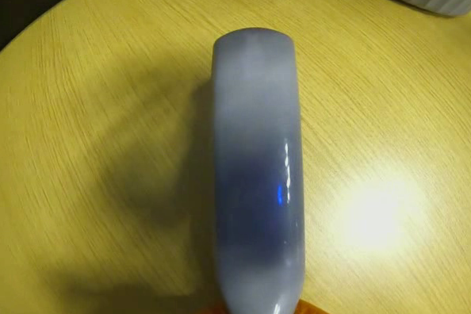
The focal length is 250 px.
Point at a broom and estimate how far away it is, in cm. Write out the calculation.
Location: (256, 167)
Edge pixels: (214, 243), (304, 242)
Span in the image = √((304 - 214)² + (243 - 242)²) = 90 px
Real span ≈ 3.6 cm
Depth = focal length × real span / span in the image = 250 × 3.6 / 90 = 10.0 cm
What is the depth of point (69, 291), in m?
0.124
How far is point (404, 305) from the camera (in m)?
0.134
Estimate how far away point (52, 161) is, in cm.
12.9
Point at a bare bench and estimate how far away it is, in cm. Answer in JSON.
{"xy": [75, 128], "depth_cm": 13.2}
